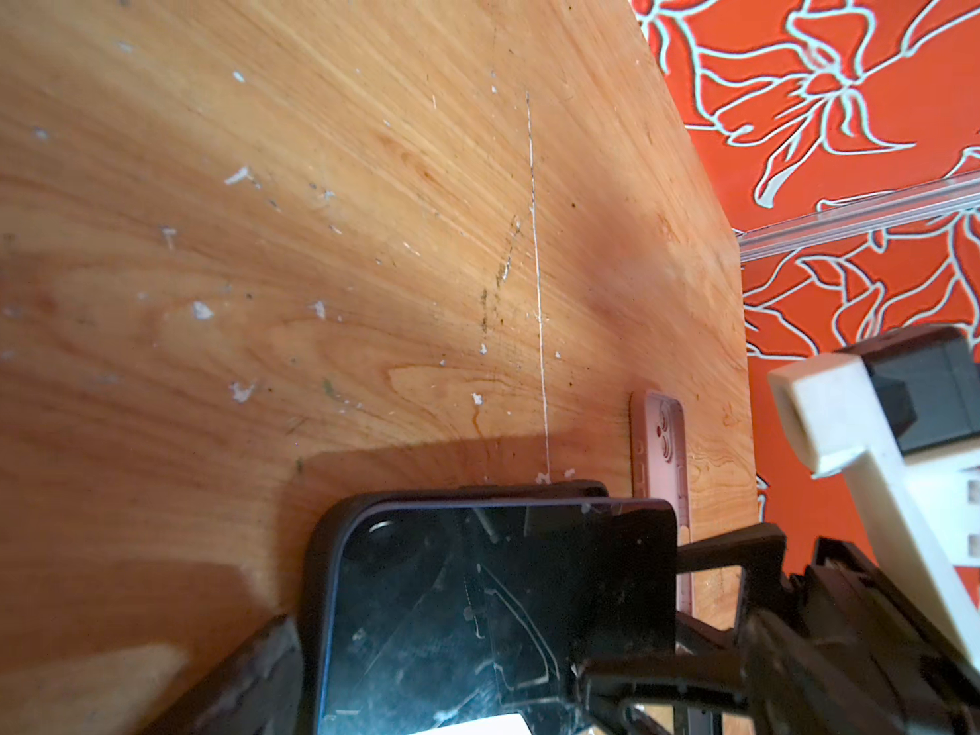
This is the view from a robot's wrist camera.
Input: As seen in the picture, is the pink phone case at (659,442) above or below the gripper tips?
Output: above
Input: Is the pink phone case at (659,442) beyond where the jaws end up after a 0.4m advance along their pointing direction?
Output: no
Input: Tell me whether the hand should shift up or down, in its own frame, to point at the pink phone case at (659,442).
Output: down
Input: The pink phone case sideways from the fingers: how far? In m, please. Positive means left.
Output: -0.103
